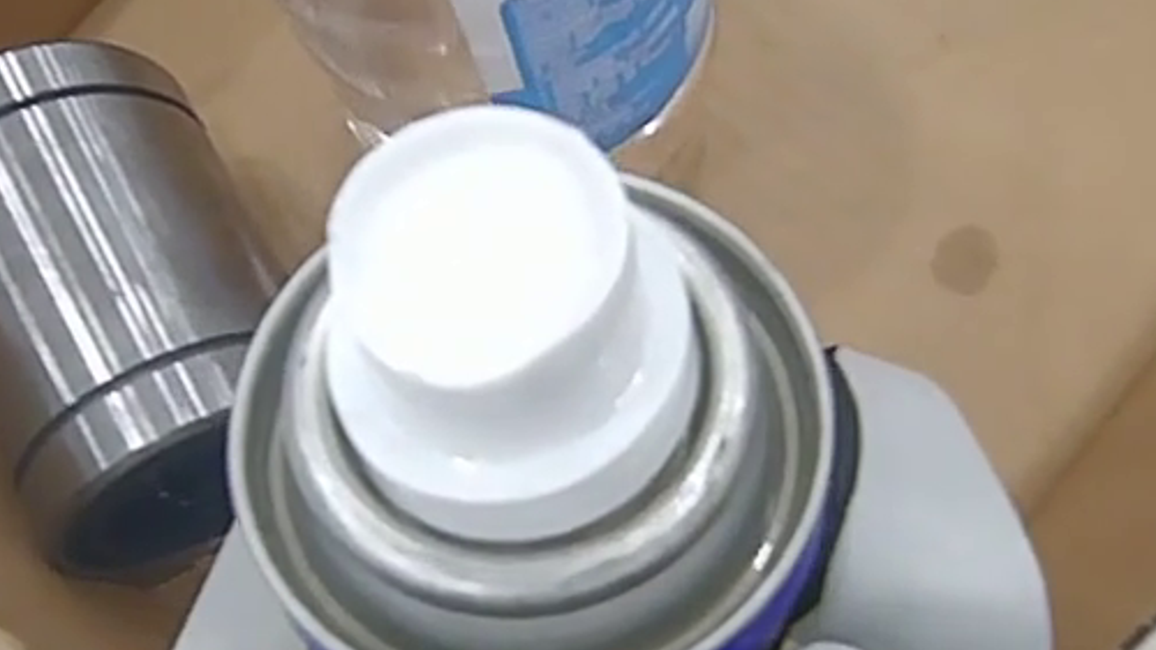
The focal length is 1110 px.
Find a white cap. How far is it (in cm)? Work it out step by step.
Position in the image: (521, 452)
Opposite edges: (462, 109), (548, 538)
Apparent span = sqrt((548 - 462)^2 + (538 - 109)^2) = 438 px
True span: about 2.7 cm
Distance from the camera = focal length * true span / apparent span = 1110 * 2.7 / 438 = 6.8 cm
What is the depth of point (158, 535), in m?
0.174
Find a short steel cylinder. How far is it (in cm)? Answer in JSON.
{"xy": [77, 313], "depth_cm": 15.5}
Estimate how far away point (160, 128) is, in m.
0.169
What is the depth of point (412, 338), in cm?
6.3
